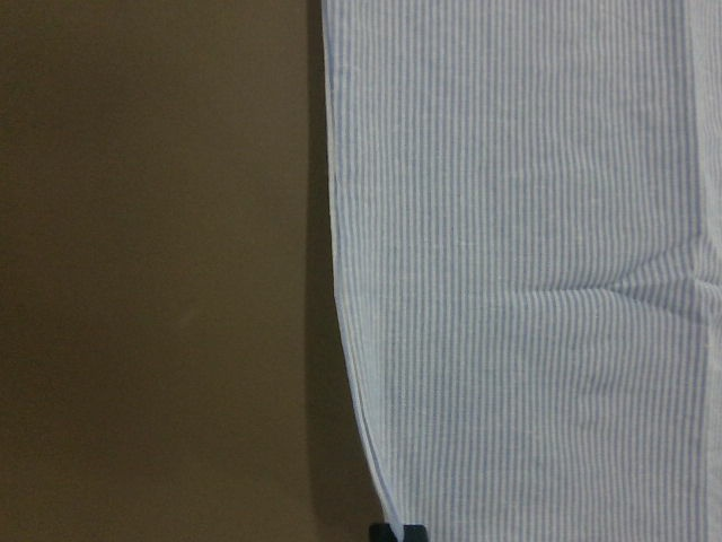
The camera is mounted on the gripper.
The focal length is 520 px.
Straight-line distance, pixel (445, 191) to pixel (457, 378), in centimetres?
approximately 6.7 cm
Taking 10 cm as the threshold, is pixel (457, 378) beyond it from the camera?
yes
If I drew a straight line from pixel (345, 369) to pixel (185, 343), how long would it be, in centimetres?
approximately 5.3 cm
I want to know how far pixel (521, 220) is from pixel (529, 233). (in centimetres)
approximately 0.5 cm
Give the depth of pixel (345, 369) relative to the camera. (in centimetres)
approximately 17.7 cm
